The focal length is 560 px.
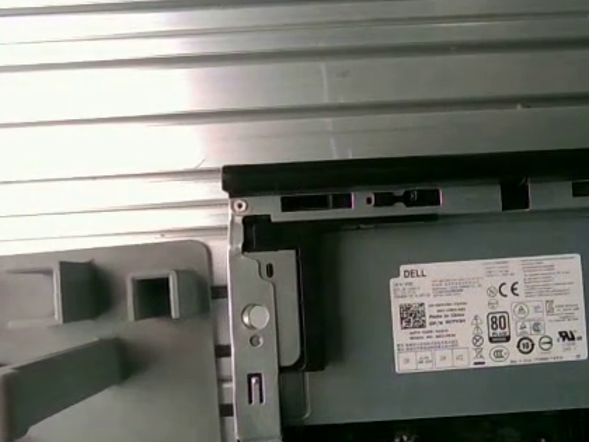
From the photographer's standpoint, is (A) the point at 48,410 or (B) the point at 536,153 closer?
(B) the point at 536,153

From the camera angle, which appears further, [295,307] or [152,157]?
[152,157]

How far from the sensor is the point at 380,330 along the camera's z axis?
0.215 meters

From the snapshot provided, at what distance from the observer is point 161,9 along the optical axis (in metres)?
0.402

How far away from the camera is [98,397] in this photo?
373mm

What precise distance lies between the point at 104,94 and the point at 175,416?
0.223 meters

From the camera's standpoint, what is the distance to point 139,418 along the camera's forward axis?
370 mm

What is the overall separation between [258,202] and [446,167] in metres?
0.072

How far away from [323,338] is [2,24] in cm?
34.1

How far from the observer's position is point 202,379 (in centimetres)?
37.1

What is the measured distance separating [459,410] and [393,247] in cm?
6.9

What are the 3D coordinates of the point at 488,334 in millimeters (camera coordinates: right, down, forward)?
(77, 45, 211)

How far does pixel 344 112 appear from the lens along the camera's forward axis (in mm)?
384

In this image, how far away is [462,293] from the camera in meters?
0.214

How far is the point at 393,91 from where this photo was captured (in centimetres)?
38.2

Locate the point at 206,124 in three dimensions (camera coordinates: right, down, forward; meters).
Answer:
(-0.059, -0.065, 0.391)

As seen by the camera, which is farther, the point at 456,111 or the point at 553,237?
the point at 456,111

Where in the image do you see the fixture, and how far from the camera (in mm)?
(59, 376), 294 mm
